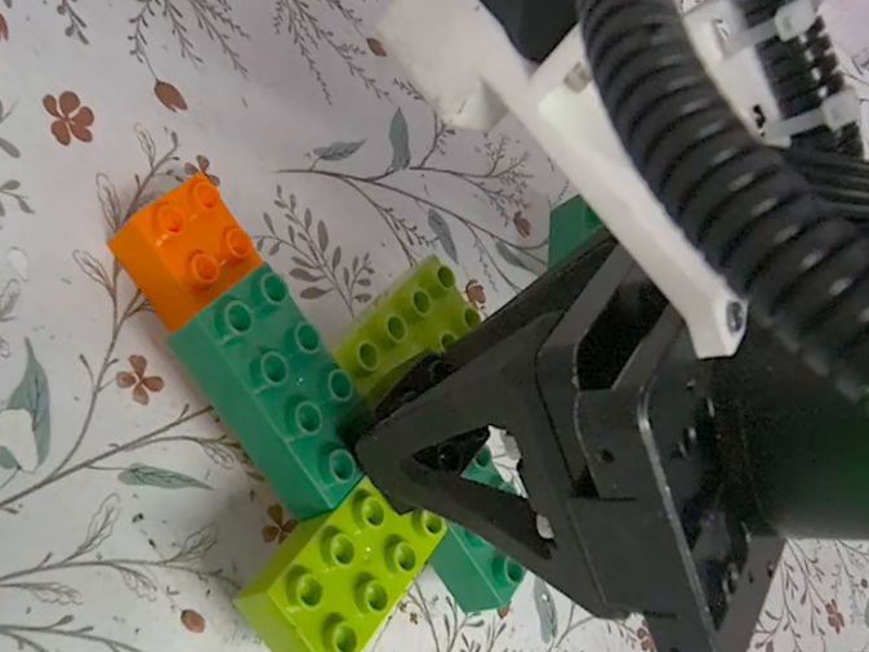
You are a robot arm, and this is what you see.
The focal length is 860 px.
To shift a zoomed-in viewing window from the lime green lego brick at (316, 604) over to the orange oblong studded plastic brick at (179, 245), would the window move right or left?
(1) left
(2) right
=> (1) left
To put the orange oblong studded plastic brick at (179, 245) on the opposite side of the lime green lego brick at (316, 604) in the camera's view, should it be moved left or right?
(1) right
(2) left
=> (1) right
